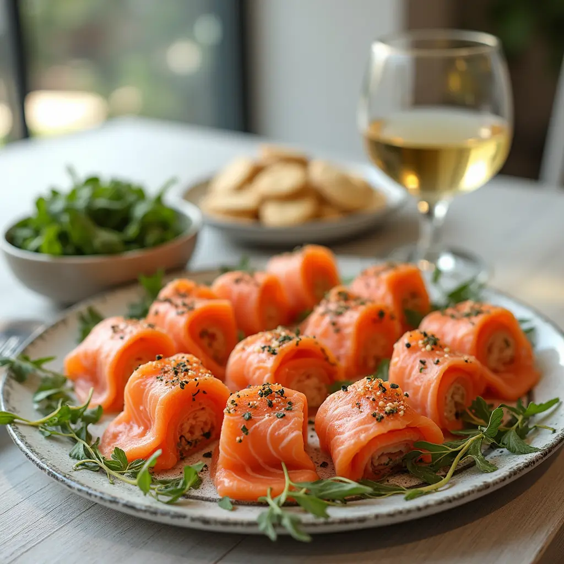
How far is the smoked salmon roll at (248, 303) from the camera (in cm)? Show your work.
Edge pixels: (217, 295), (277, 278)
Real size ≈ 3.7 cm
Size in pixels = √((277 − 217)² + (295 − 278)²) = 62 px
Focal length ≈ 1220 px
Depth = focal length × real size ÷ size in pixels = 1220 × 3.7 ÷ 62 = 72.8 cm
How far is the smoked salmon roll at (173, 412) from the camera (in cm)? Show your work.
Edge pixels: (180, 353), (129, 461)
Real size ≈ 6.0 cm
Size in pixels = √((180 − 129)² + (461 − 353)²) = 119 px
Depth = focal length × real size ÷ size in pixels = 1220 × 6.0 ÷ 119 = 61.5 cm
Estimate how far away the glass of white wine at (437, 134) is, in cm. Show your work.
Edge pixels: (435, 29), (435, 264)
Real size ≈ 14.9 cm
Size in pixels = 264 − 29 = 235 px
Depth = focal length × real size ÷ size in pixels = 1220 × 14.9 ÷ 235 = 77.4 cm
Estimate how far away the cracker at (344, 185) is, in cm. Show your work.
Edge pixels: (307, 165), (372, 200)
Real size ≈ 5.1 cm
Size in pixels = √((372 − 307)² + (200 − 165)²) = 74 px
Depth = focal length × real size ÷ size in pixels = 1220 × 5.1 ÷ 74 = 84.1 cm
